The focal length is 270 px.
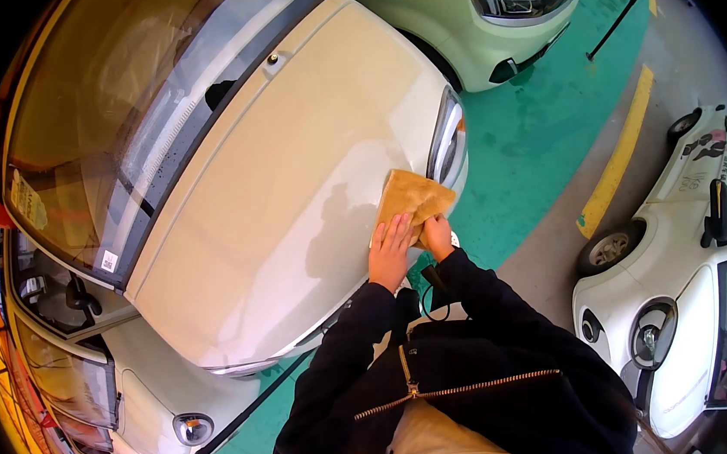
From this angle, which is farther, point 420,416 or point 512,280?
point 512,280

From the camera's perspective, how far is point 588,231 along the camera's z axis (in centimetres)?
111.1

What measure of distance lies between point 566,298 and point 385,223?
3.987 feet

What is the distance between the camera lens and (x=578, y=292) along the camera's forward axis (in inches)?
36.45

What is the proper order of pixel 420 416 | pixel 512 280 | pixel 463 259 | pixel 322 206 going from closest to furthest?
pixel 420 416
pixel 463 259
pixel 322 206
pixel 512 280

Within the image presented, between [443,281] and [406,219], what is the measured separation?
0.151m

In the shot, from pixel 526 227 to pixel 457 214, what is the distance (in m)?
0.390

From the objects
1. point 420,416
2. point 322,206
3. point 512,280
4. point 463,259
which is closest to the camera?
point 420,416

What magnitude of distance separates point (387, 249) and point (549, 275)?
115.5 centimetres

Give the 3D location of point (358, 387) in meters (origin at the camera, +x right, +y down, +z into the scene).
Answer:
(-0.008, 0.196, 0.284)

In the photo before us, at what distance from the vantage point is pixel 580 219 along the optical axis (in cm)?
112.4

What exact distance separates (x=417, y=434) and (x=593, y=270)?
1321mm

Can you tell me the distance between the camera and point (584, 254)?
1.049m

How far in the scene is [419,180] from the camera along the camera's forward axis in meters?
0.524

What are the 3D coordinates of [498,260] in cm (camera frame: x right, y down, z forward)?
(70.3, 16.5, 126.0)

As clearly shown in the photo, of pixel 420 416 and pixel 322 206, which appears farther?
pixel 322 206

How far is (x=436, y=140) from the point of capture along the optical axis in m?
0.522

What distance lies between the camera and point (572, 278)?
1066mm

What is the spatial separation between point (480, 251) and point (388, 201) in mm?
942

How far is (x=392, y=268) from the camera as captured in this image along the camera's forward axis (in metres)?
0.536

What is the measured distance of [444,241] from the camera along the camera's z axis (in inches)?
20.44

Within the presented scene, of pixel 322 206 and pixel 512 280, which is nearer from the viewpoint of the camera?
pixel 322 206

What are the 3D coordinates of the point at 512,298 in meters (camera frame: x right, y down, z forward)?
(0.265, 0.123, 0.408)
